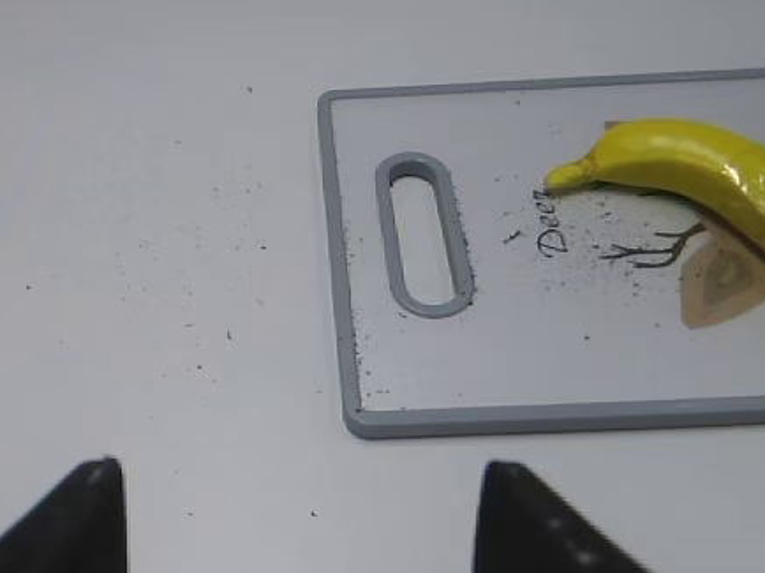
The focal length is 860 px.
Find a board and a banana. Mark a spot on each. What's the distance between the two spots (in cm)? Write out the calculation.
Board: at (603, 305), depth ≈ 40.3 cm
Banana: at (716, 168), depth ≈ 41.6 cm
Difference across the image ≈ 8.7 cm
Depth difference = 41.6 - 40.3 = 1.3 cm
Straight-line distance = √(difference across the image² + depth difference²) = √(8.7² + 1.3²) = 8.8 cm
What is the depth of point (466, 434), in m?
0.371
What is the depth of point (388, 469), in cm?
36.2
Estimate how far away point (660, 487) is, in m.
0.354
